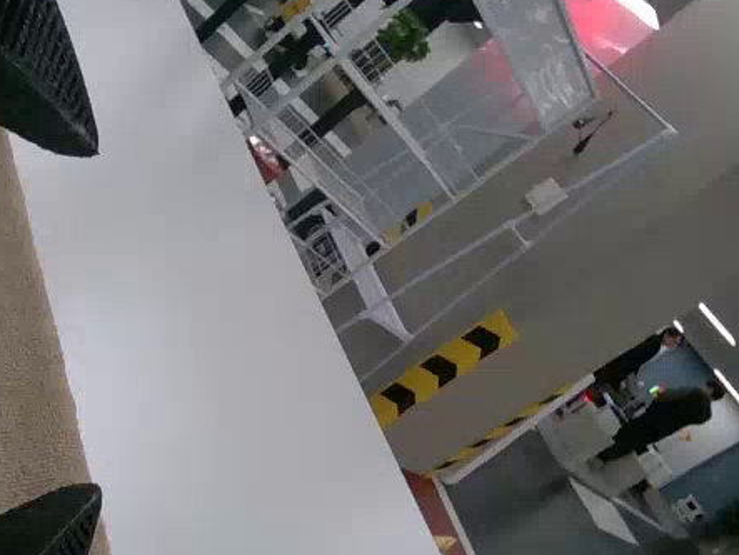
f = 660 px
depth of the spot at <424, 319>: 252.4 centimeters
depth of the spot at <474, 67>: 295.0 centimeters
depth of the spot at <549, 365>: 265.9 centimeters
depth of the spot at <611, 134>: 240.1 centimeters
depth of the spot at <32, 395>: 26.7 centimeters
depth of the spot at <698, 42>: 237.9 centimeters
